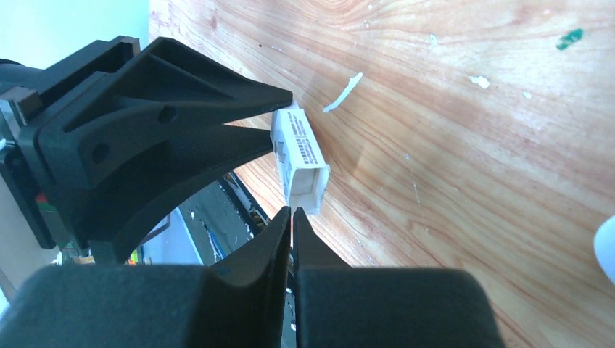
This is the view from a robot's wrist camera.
Pixel [405, 83] from pixel [391, 72], distance (m)? 0.01 m
Guess how far pixel [450, 196] is from the lens. [m] 0.12 m
Tell me if pixel [281, 263] is nearer to the camera than 0.04 m. Write 1 for yes and 0 for no. 0
Give an estimate of the distance between pixel [481, 93] and pixel [432, 179]. [m] 0.04 m
Pixel [405, 83] — depth (m)? 0.13 m
What's the camera's distance to pixel [481, 93] (m)? 0.11 m
Pixel [450, 196] is how far from pixel [281, 263] (m)? 0.07 m
